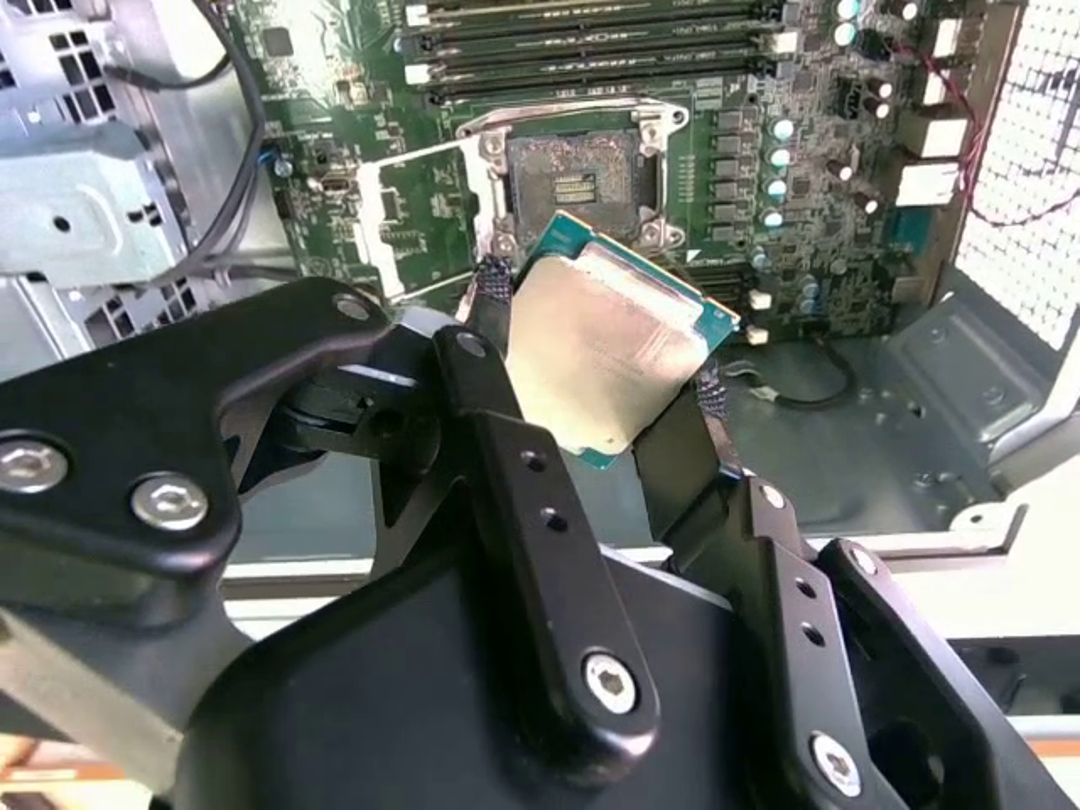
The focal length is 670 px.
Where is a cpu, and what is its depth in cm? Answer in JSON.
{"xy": [606, 350], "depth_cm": 14.3}
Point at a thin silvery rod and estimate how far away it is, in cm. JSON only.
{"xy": [566, 107], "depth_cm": 29.0}
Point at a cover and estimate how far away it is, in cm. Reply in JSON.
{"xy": [377, 220], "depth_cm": 27.7}
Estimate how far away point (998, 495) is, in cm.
22.4
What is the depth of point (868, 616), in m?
0.10
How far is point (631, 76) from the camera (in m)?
0.28
